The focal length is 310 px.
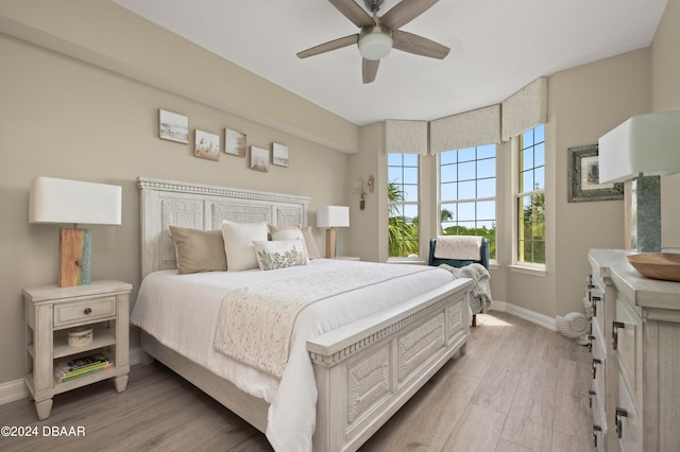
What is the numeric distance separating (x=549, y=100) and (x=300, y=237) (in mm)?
3203

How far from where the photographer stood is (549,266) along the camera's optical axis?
3.58 meters

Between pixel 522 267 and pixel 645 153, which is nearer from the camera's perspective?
pixel 645 153

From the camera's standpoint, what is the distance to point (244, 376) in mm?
1558

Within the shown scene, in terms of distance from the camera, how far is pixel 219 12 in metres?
2.48

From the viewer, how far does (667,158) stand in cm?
104

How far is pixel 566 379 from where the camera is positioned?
2.35m

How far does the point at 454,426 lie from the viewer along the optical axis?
1.80 meters

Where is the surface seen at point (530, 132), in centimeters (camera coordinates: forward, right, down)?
(404, 247, -122)

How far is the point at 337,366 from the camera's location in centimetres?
134

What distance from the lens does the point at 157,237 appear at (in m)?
2.77

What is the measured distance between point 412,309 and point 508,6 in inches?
95.0

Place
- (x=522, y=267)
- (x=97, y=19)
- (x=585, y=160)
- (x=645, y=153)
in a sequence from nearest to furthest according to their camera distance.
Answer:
(x=645, y=153) < (x=97, y=19) < (x=585, y=160) < (x=522, y=267)

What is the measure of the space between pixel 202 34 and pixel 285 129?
145cm

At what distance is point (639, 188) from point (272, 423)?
175cm

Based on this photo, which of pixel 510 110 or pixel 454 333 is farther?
pixel 510 110

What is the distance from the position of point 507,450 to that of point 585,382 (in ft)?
3.87

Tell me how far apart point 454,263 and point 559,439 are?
2.65 m

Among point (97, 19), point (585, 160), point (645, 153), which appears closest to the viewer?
point (645, 153)

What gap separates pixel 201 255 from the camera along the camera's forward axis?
2611 mm

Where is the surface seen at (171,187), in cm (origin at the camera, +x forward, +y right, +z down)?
(286, -155, -36)

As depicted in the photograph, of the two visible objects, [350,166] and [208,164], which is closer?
[208,164]

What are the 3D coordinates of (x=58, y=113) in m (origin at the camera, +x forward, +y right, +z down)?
(2.32, -2.09, -0.84)
